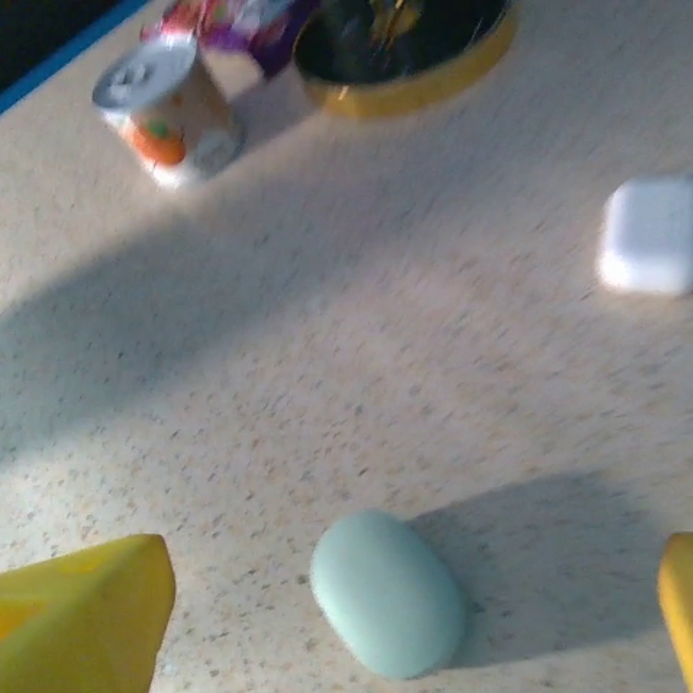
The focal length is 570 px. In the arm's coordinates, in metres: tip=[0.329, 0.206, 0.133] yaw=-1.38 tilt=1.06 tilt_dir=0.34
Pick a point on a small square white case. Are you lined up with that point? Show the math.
Small square white case: at (660, 245)
Spot straight below the gripper: (507, 646)
Error right in the picture: about 0.079 m
Error up in the picture: about 0.143 m
Picture right, in the arm's axes = (cos(yaw), sin(yaw)) = (cos(-1.38), sin(-1.38)) = (0.190, -0.982)
Picture up, in the arm's axes = (-sin(yaw), cos(yaw)) = (0.982, 0.190)
Move = error right * picture right + error up * picture up = 0.079 * (0.190, -0.982) + 0.143 * (0.982, 0.190) = (0.155, -0.050) m
Goal = tip + move = (0.329, 0.206) + (0.155, -0.050) = (0.484, 0.156) m
Length of the move = sqrt(0.155^2 + (-0.050)^2) = 0.163 m
Lined up (within 0.02 m)? 0.163 >= 0.02, so no
